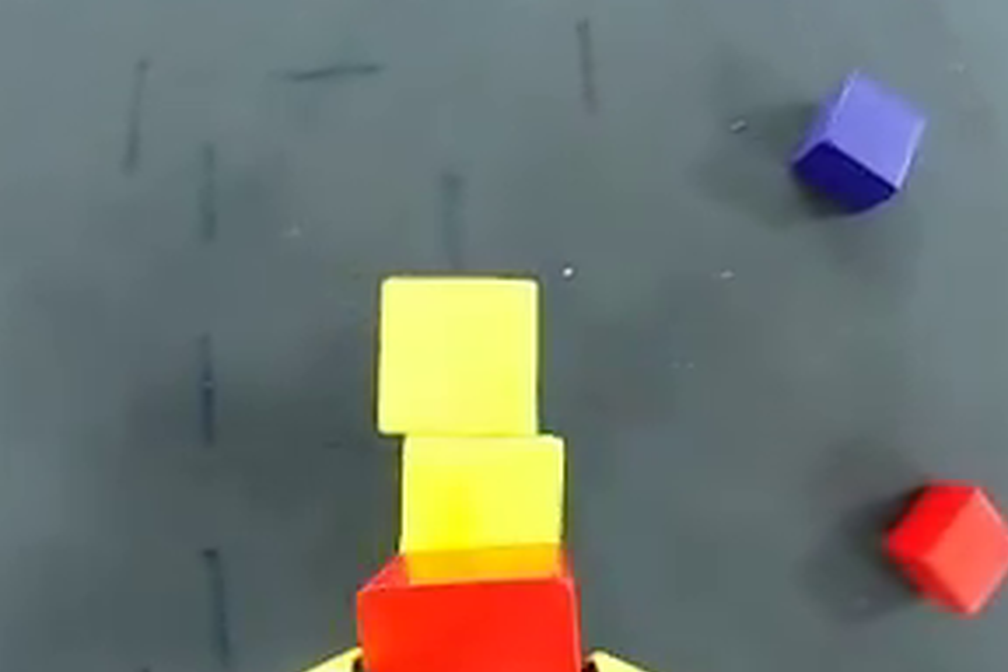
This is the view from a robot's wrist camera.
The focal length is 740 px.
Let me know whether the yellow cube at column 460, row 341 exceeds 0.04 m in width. No.
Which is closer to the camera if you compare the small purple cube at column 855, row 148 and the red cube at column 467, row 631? The red cube.
